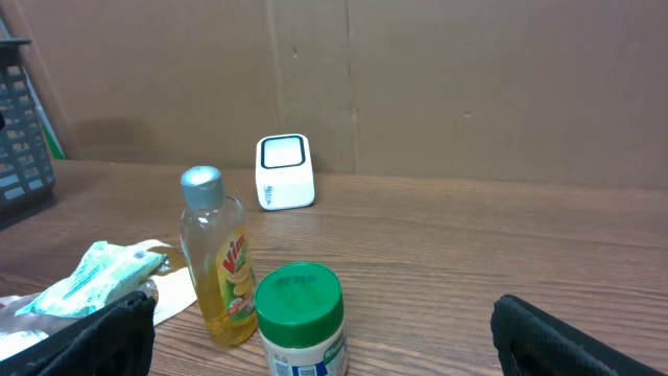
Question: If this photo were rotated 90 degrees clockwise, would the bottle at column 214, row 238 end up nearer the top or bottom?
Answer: top

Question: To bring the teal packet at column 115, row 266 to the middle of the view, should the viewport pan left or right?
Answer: left

